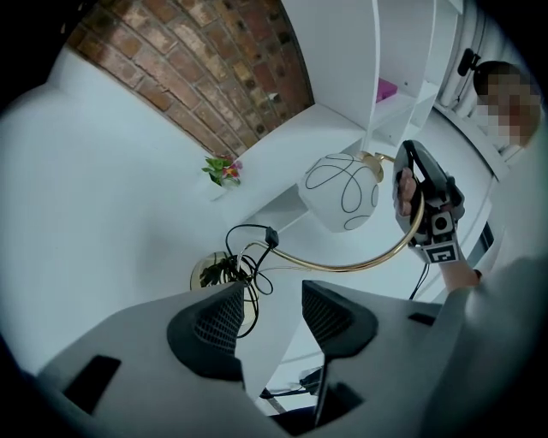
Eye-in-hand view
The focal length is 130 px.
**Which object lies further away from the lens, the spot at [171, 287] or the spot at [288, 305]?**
The spot at [288, 305]

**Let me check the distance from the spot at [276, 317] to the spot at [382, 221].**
~73.0 cm

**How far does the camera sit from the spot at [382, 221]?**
~58.2 cm

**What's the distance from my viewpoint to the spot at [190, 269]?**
~20.5 cm

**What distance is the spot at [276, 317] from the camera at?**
~51.5 cm

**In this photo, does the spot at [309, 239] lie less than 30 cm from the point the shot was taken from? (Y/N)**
N

